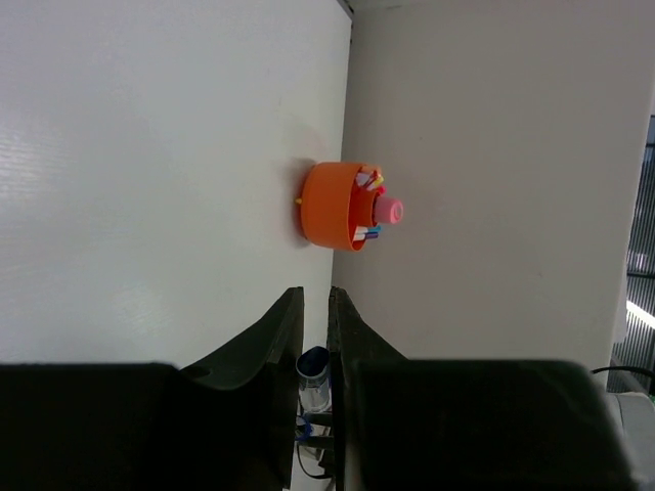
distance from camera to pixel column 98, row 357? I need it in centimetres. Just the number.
33
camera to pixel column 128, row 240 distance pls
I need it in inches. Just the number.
14
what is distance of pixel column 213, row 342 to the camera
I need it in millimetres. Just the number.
482
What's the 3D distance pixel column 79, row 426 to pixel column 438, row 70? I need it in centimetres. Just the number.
91
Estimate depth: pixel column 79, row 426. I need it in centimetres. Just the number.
3
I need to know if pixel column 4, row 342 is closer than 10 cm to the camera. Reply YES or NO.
NO
